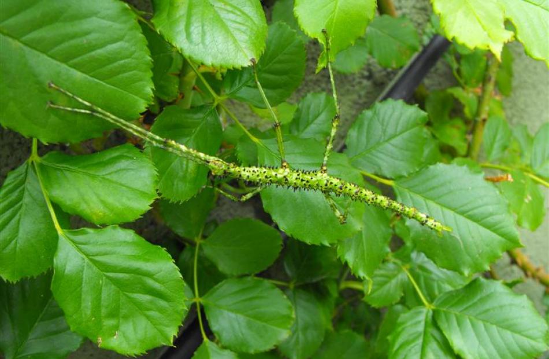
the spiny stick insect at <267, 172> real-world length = 19.9 cm.
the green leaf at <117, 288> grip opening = 4.6 cm.
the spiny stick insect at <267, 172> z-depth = 35.0 cm.
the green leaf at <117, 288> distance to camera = 30.6 cm.
